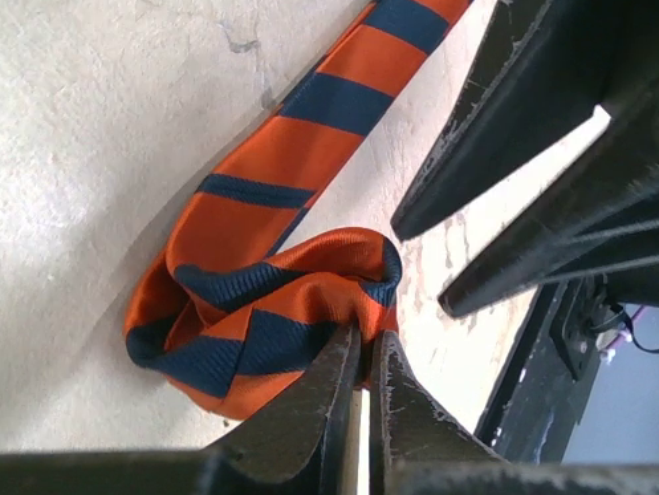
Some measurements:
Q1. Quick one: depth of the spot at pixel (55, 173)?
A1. It's 16cm away.

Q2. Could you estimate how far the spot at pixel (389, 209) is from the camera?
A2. Its depth is about 26cm.

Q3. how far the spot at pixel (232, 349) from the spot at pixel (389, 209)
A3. approx 13cm

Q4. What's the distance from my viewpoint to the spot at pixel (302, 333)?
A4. About 15cm from the camera.

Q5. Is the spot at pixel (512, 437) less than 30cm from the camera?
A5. Nope

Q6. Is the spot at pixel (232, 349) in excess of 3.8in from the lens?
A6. Yep

